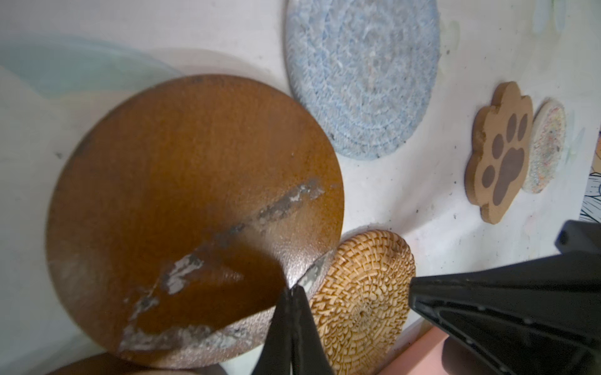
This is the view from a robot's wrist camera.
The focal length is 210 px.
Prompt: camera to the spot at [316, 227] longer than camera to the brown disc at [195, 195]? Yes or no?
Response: yes

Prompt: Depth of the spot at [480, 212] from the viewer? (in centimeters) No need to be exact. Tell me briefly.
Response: The range from the camera to the spot at [480, 212] is 21 cm.

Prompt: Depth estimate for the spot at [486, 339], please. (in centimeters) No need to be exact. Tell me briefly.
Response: Along the camera's viewing axis, the spot at [486, 339] is 11 cm out.

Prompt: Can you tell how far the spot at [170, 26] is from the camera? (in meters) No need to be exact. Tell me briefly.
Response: The camera is separated from the spot at [170, 26] by 0.07 m.

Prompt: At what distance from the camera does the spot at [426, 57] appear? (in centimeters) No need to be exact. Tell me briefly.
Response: Along the camera's viewing axis, the spot at [426, 57] is 13 cm out.

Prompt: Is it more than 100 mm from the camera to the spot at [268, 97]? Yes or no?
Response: no

